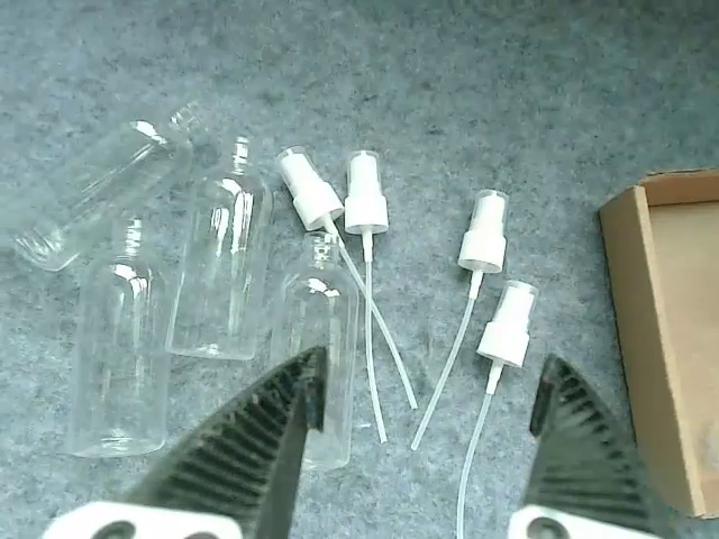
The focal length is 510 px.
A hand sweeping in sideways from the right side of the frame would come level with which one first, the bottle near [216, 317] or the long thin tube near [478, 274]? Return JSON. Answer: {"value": "the long thin tube"}
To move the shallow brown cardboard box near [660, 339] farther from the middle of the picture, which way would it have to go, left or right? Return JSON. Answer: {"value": "right"}
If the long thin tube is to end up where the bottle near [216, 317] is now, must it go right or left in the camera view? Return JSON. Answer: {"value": "left"}
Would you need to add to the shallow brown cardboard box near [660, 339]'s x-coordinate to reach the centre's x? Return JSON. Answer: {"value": "no"}
